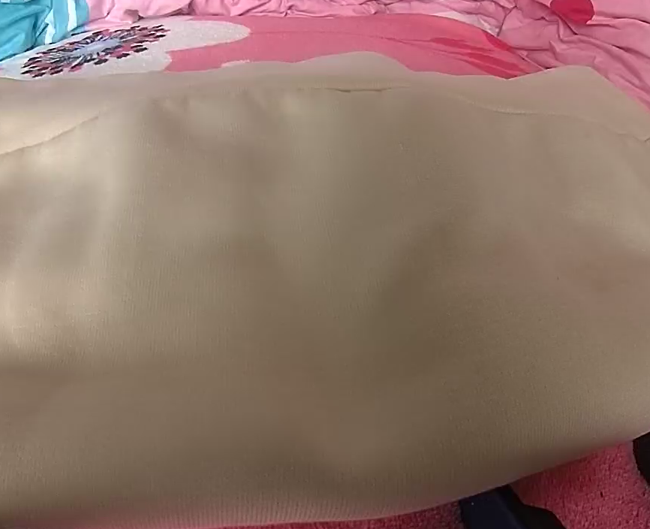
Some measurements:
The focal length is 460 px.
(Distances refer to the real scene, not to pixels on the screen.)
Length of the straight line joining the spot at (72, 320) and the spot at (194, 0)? Around 431 mm, point to point.
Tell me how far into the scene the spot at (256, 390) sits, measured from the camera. 88 mm or so.
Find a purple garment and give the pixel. The camera can't see the purple garment from here.
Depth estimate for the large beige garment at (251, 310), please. About 102 mm from the camera.
